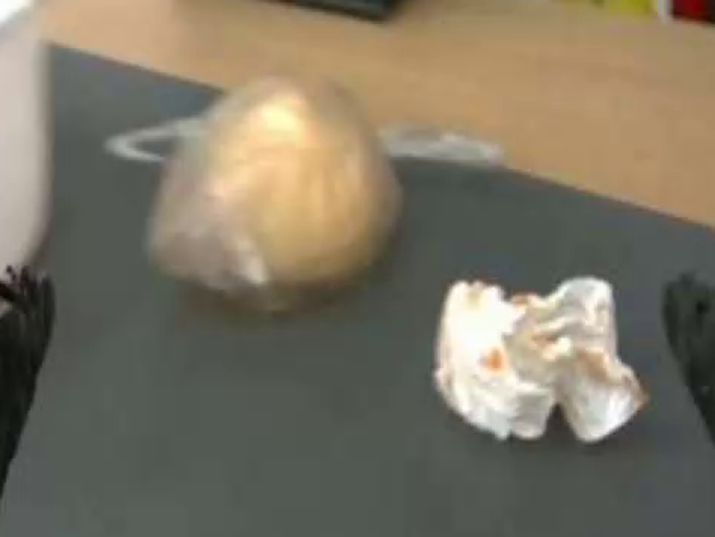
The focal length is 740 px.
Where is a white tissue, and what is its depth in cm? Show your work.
Position in the image: (519, 356)
Edge pixels: (436, 363), (617, 359)
Size in pixels = sqrt((617 - 436)^2 + (363 - 359)^2) = 181 px
True size ≈ 6.3 cm
Distance = focal length * true size / size in pixels = 740 * 6.3 / 181 = 25.8 cm
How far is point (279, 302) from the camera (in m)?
0.308
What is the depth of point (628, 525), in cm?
24.2
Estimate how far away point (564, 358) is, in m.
0.258
